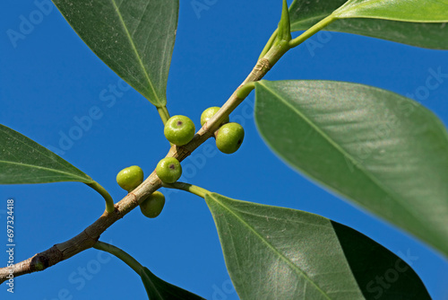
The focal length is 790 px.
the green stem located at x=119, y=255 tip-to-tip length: 1.6 cm.
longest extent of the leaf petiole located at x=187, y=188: 1.5 cm.
